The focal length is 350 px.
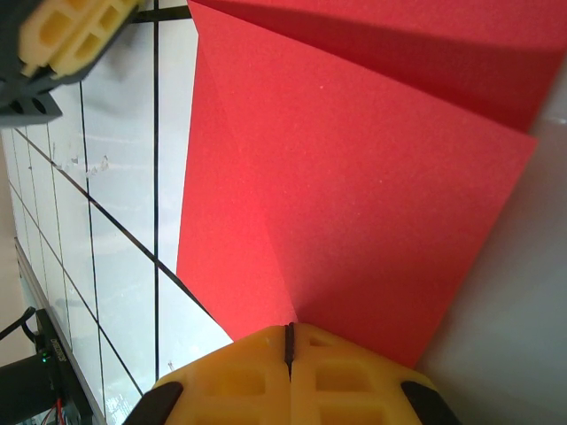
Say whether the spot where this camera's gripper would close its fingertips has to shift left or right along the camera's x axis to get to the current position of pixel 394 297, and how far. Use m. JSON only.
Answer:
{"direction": "right", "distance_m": 0.020}

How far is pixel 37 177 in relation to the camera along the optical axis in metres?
0.347

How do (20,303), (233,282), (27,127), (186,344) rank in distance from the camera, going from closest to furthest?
(233,282) → (186,344) → (27,127) → (20,303)

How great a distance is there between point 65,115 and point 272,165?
0.215 meters

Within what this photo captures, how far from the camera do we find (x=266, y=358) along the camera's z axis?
7.1 centimetres

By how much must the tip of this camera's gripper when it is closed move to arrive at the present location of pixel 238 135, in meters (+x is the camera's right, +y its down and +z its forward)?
(-0.014, -0.056, 0.002)

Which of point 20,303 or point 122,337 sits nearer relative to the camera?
point 122,337

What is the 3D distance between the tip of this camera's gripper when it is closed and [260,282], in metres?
0.020

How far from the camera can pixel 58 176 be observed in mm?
278

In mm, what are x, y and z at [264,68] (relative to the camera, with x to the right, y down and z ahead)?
(-5, -36, 84)

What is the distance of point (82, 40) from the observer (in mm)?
105

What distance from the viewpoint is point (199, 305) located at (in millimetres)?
136

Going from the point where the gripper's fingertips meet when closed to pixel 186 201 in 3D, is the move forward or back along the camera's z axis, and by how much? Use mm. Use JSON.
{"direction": "forward", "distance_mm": 36}

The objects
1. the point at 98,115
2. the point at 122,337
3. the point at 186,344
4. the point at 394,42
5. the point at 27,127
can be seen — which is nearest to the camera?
the point at 394,42

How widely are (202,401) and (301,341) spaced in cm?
2.8

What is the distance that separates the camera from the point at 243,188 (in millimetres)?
100

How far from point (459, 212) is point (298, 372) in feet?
0.133

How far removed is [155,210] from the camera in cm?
15.2

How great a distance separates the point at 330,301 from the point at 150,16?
121mm

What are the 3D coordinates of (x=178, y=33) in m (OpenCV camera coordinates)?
(-0.035, -0.061, 0.116)

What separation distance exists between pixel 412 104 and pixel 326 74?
0.020 m

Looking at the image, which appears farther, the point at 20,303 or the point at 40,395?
the point at 20,303

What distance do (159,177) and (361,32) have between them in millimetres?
104

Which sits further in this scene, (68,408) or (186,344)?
(68,408)

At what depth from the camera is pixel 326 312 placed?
0.083 m

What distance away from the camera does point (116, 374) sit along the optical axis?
0.245m

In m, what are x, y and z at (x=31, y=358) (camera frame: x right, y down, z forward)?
(-0.284, 0.160, 0.390)
